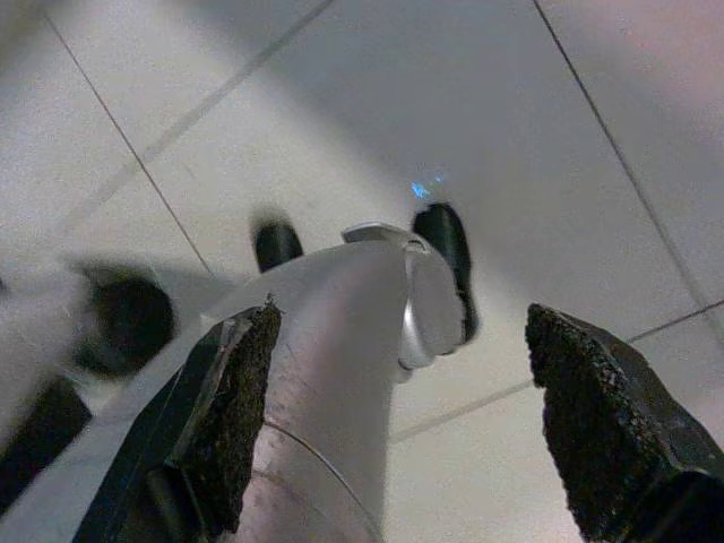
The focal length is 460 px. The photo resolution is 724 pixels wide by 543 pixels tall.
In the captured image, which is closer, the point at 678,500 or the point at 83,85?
the point at 678,500

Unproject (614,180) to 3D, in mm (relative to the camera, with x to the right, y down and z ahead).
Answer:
(301, -102, 545)

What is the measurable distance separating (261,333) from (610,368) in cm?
7.1

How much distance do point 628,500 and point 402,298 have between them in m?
0.182

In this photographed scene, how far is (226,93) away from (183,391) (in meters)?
0.639

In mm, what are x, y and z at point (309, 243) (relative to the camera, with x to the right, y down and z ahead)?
(-74, -31, 639)

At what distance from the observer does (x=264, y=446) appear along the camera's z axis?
0.357ft

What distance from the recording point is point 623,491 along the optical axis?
7.3 centimetres

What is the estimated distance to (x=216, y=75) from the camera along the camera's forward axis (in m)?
0.639

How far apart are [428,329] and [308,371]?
0.600 ft

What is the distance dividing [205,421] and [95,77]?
0.792m

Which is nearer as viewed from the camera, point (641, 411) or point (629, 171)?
point (641, 411)

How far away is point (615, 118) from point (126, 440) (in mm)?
602

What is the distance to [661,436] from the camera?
69 millimetres

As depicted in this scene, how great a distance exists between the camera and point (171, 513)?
69 mm

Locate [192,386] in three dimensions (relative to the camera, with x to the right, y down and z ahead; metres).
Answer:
(-0.030, 0.021, 0.080)

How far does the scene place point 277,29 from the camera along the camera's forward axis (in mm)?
604

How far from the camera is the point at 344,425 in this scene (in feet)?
0.439

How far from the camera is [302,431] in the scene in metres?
0.118

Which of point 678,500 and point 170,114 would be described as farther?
point 170,114

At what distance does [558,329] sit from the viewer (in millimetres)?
100

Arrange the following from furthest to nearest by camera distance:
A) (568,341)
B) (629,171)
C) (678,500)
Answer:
(629,171) > (568,341) > (678,500)

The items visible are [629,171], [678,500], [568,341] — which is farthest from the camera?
[629,171]
